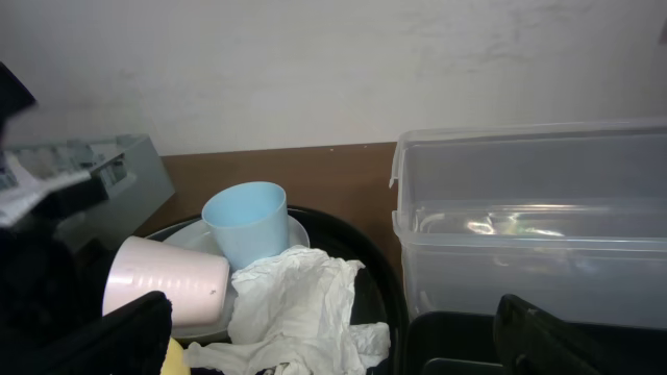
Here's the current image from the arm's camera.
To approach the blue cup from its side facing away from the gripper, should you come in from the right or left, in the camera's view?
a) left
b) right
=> a
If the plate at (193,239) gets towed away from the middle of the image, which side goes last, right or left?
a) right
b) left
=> a
